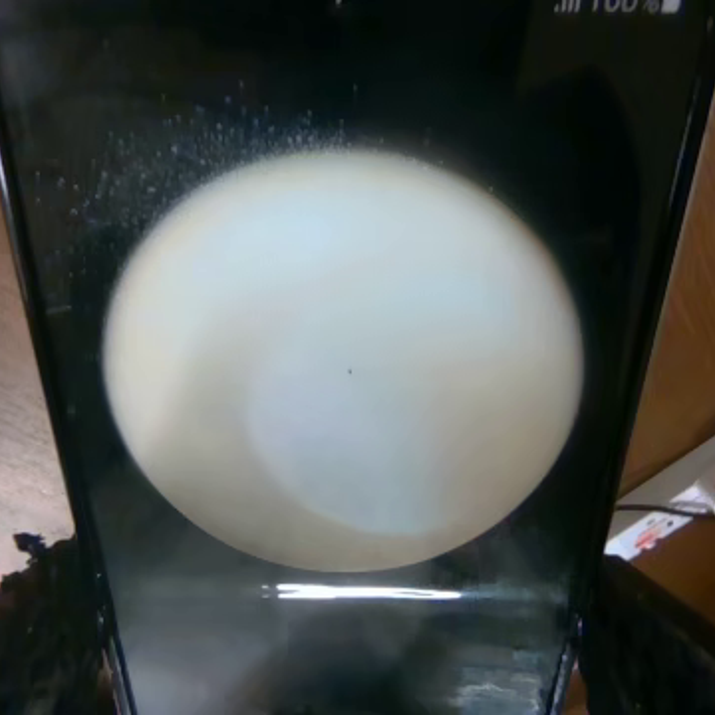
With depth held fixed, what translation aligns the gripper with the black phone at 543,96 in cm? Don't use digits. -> Two centimetres to the right / seven centimetres up.
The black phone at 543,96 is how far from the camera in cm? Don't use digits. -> Six centimetres.
